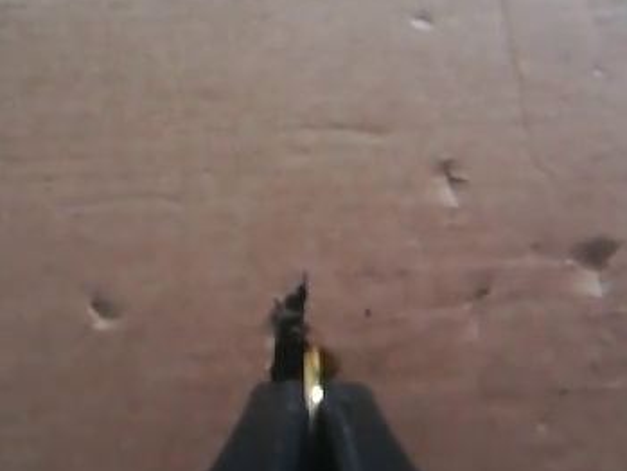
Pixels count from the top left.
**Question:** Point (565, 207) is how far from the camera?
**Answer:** 148 mm

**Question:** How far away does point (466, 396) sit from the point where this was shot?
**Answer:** 136 mm

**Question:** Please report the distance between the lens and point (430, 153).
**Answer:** 153 mm

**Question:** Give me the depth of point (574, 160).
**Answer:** 152 mm

